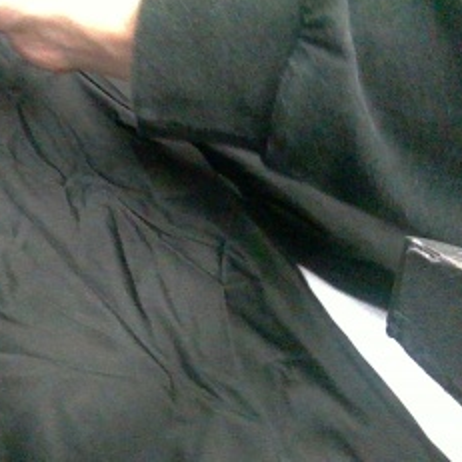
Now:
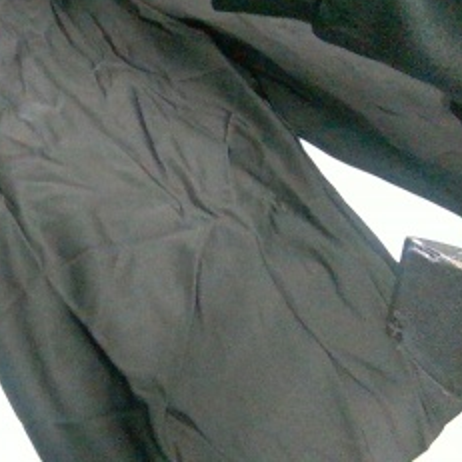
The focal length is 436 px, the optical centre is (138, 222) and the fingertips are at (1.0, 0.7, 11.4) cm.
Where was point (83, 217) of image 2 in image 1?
[43, 409]
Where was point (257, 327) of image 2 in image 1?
out of view
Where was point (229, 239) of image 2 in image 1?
[235, 438]
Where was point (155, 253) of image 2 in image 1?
out of view
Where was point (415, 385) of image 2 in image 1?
out of view
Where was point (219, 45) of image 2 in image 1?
[207, 157]
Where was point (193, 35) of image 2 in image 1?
[177, 144]
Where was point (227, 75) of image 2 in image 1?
[218, 194]
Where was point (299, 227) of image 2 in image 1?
[316, 402]
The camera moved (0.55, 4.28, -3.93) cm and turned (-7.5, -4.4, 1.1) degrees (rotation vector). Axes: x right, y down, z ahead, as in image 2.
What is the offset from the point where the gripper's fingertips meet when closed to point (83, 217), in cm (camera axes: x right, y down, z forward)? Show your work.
Same point in image 1: (43, 409)
Lens distortion: small
Without the rotation = (43, 409) rotated by (7.5, 4.4, -1.1) degrees = (84, 344)
Disparity in y = 344 - 217 = 127 px
Pixels from centre = 344 - 222 = 122 px
Depth = (focal length × move down - pixels from centre × move ahead) / disparity = (436 × 4.28 - 122 × (-3.93)) / 127 = (1866.08 - (-479.46)) / 127 = 2345.54 / 127 = 18.5 cm
Right of the camera = (x - centre x) × depth / focal length = (83 - 138) × 18.5 / 436 = -2.3 cm
Down from the camera = (y - centre y) × depth / focal length = (217 - 222) × 18.5 / 436 = -0.2 cm
From the fingertips = (right, down, depth) - fingertips = (-2.3, -0.2, 18.5) - (1.0, 0.7, 11.4) = (-3.3, -0.9, 7.1) cm
Between the fingers? no
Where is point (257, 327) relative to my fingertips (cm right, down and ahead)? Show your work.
Same point in image 1: out of view, so can't triangulate
Depth ≈ 17.8 cm
Right of the camera = (x - centre x) × depth / focal length = (257 - 138) × 17.8 / 436 = 4.9 cm
Down from the camera = (y - centre y) × depth / focal length = (327 - 222) × 17.8 / 436 = 4.3 cm
From the fingertips = (right, down, depth) - fingertips = (4.9, 4.3, 17.8) - (1.0, 0.7, 11.4) = (3.9, 3.6, 6.4) cm
Between the fingers? no
